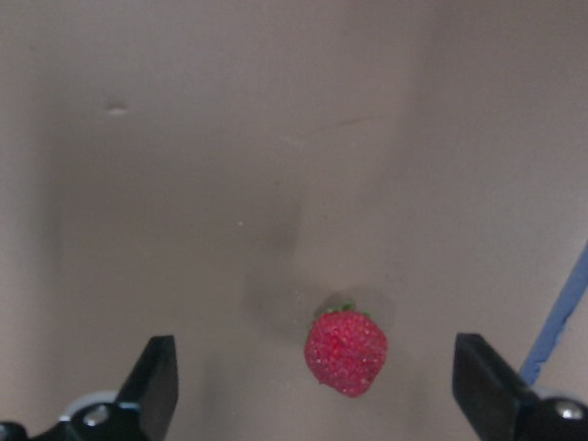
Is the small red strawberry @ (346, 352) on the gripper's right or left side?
My answer: right.
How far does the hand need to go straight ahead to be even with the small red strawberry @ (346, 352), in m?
About 0.008 m along the axis.
